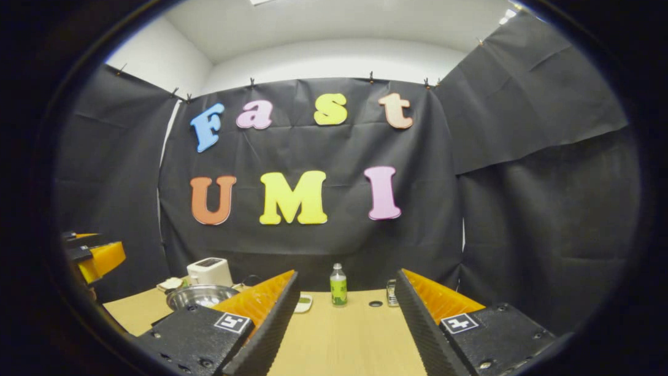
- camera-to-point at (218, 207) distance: 37 in.
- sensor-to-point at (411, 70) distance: 46 in.
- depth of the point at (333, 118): 40 in.
